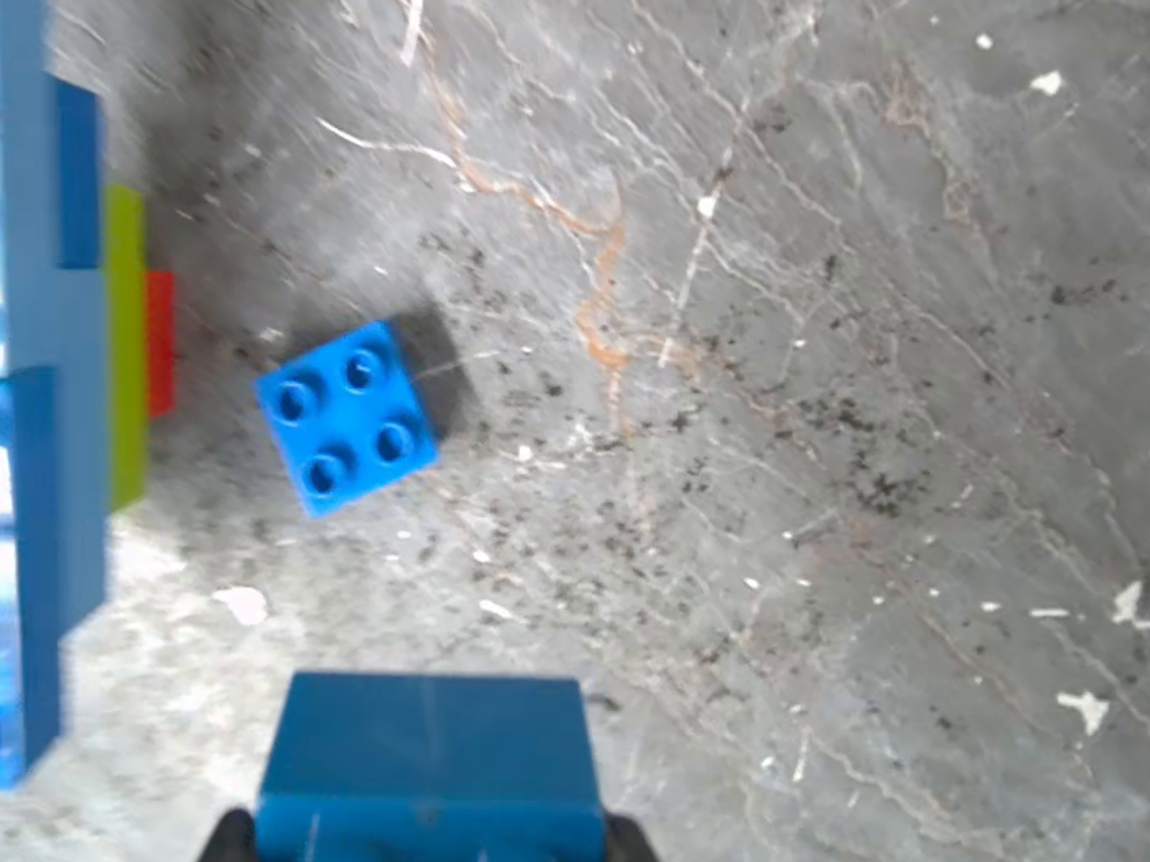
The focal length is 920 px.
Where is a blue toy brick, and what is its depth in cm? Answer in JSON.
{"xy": [343, 403], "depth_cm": 19.9}
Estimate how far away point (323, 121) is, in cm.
21.5
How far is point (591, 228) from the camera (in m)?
0.21
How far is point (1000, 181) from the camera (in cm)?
20.5
